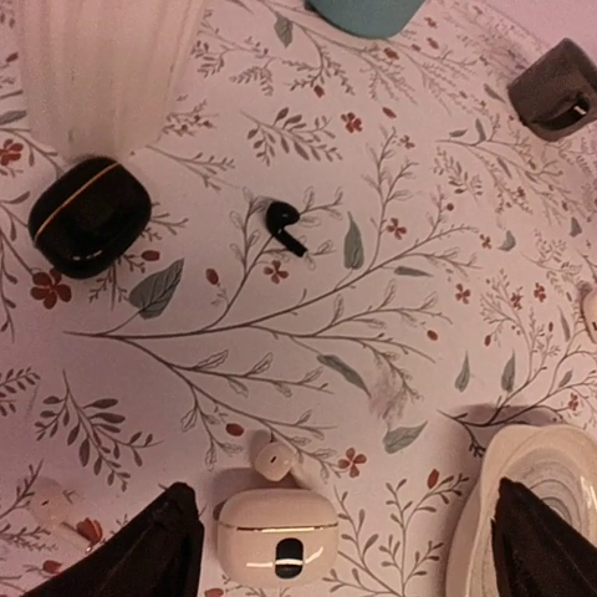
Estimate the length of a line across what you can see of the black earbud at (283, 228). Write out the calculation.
Actual size ≈ 2.5 cm
Opposite edges: (278, 202), (289, 250)
Size in the image = √((289 - 278)² + (250 - 202)²) = 49 px
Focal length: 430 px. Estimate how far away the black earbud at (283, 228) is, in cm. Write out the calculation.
Depth = focal length × actual size / size in the image = 430 × 2.5 / 49 = 21.9 cm
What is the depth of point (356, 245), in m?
0.241
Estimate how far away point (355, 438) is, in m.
0.207
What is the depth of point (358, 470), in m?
0.202
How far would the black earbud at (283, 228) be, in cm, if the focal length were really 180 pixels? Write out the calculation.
Depth = focal length × actual size / size in the image = 180 × 2.5 / 49 = 9.2 cm
